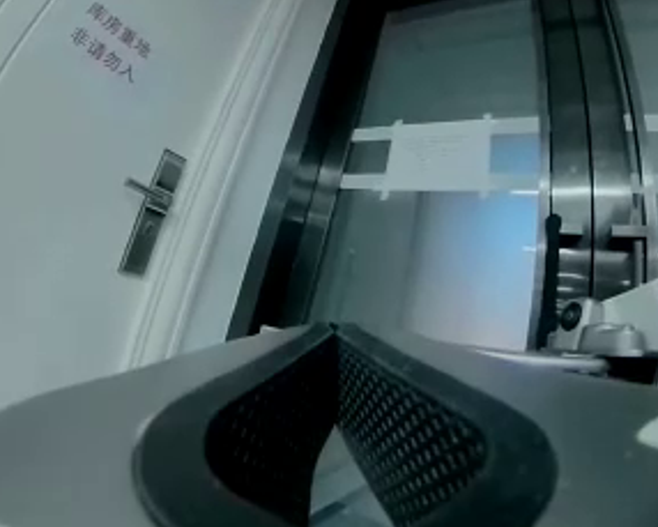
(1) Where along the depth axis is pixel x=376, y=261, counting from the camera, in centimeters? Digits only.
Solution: 106.1
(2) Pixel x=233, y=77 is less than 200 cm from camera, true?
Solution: Yes.
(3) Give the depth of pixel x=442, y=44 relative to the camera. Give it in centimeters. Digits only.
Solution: 109.3
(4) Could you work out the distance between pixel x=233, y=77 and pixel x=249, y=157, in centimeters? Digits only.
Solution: 26.0
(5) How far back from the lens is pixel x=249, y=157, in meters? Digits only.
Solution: 1.047
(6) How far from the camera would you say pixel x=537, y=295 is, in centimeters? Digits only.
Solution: 73.7
